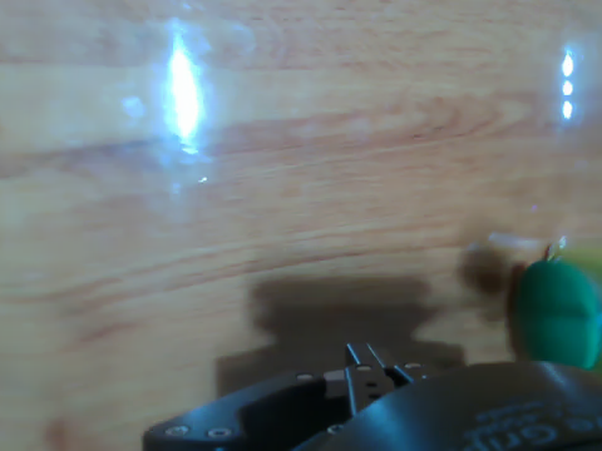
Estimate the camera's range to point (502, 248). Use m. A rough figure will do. Its depth is about 0.32 metres.
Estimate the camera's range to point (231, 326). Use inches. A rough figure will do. Roughly 12 inches.
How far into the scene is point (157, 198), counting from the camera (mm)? Around 292 millimetres.
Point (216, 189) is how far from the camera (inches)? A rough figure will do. Approximately 12 inches.
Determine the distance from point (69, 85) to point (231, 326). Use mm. ~149 millimetres
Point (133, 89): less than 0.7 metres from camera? Yes
